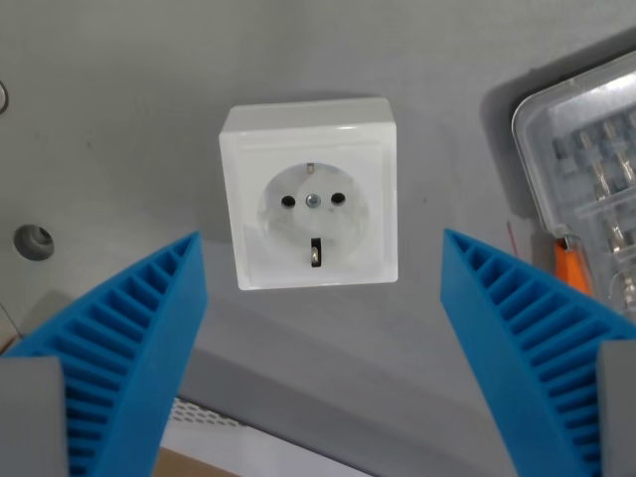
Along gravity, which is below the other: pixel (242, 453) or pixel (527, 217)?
Pixel (527, 217) is lower.
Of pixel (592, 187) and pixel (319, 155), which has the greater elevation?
Pixel (319, 155) is higher.
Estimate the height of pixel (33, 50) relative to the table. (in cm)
It's 0.0 cm up.
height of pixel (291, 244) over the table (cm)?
It's 4.1 cm up.
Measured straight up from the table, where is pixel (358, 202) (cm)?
Its height is 4.3 cm.
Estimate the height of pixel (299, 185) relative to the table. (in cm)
It's 3.3 cm up.
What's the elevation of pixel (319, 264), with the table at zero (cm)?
It's 4.9 cm up.
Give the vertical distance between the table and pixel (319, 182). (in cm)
It's 3.2 cm up.
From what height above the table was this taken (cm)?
It's 24.9 cm up.
